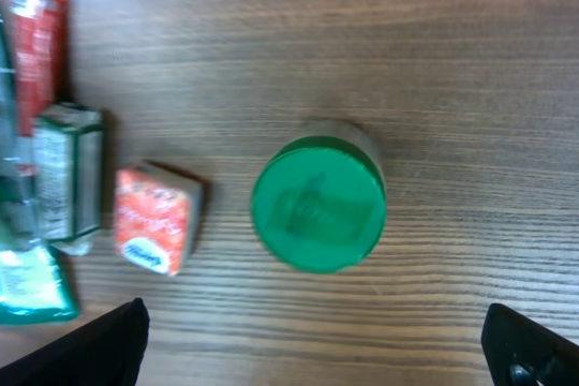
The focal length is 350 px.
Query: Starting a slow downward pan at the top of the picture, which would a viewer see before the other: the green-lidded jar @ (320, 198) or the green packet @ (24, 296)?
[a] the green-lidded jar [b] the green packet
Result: a
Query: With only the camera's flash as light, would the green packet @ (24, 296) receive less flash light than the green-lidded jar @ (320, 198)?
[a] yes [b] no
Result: a
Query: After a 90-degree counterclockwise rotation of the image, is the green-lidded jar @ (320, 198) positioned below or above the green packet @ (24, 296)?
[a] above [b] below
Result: a
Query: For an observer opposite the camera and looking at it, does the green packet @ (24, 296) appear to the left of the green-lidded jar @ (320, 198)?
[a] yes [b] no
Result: b
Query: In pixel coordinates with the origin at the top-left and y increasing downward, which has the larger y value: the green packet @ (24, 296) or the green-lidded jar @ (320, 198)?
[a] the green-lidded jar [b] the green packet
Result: b
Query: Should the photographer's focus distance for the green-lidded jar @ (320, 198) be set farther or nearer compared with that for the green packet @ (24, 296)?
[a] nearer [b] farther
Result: a
